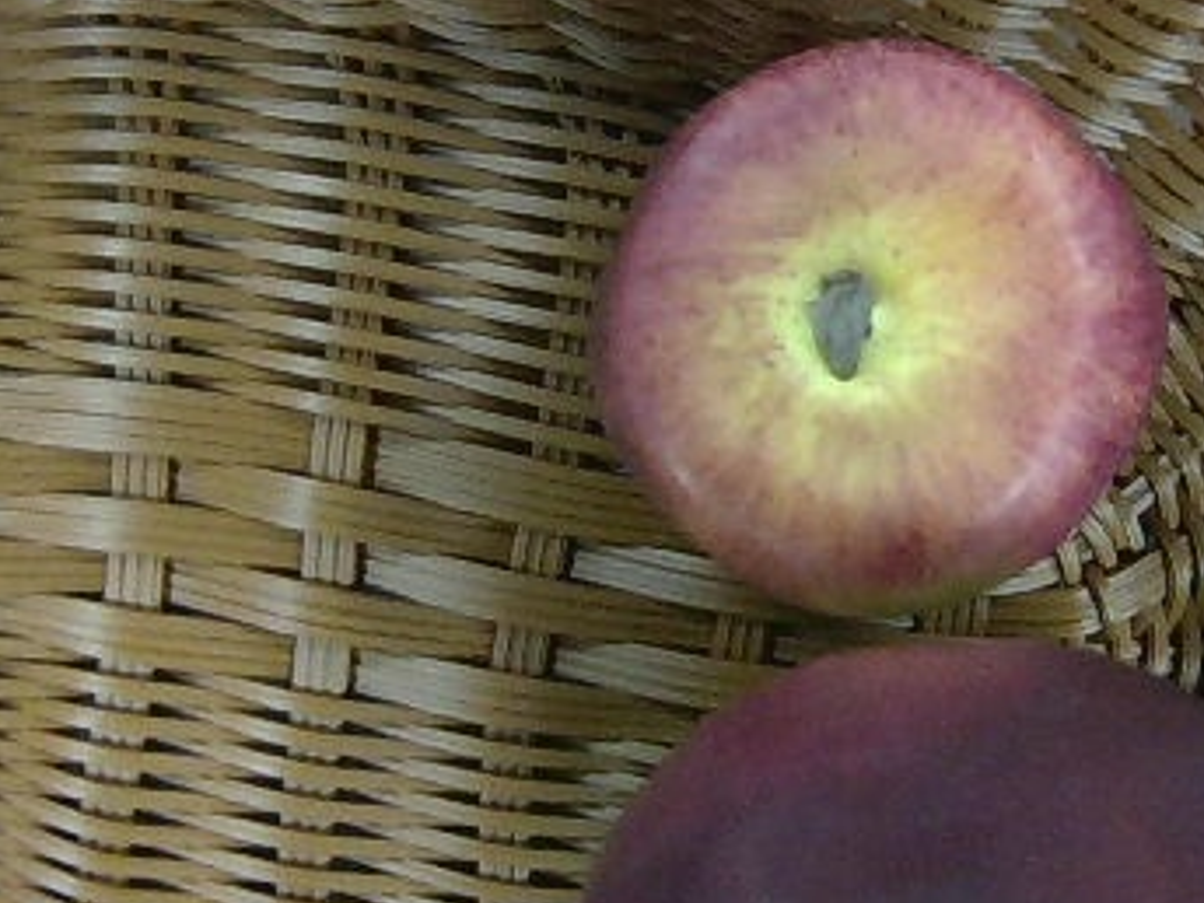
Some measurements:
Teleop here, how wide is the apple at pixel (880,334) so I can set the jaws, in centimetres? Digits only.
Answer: 7
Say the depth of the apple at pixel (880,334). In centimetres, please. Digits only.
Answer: 19
